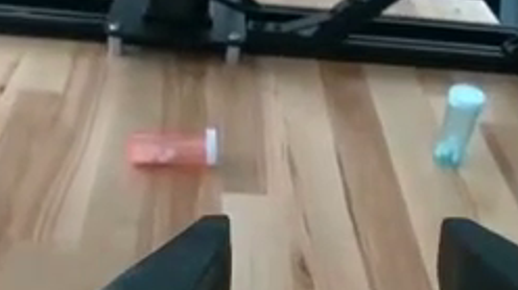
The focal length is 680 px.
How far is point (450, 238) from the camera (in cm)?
10.2
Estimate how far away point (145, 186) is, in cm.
47.3
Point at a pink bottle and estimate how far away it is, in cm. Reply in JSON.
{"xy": [159, 149], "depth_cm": 49.8}
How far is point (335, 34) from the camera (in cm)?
64.7
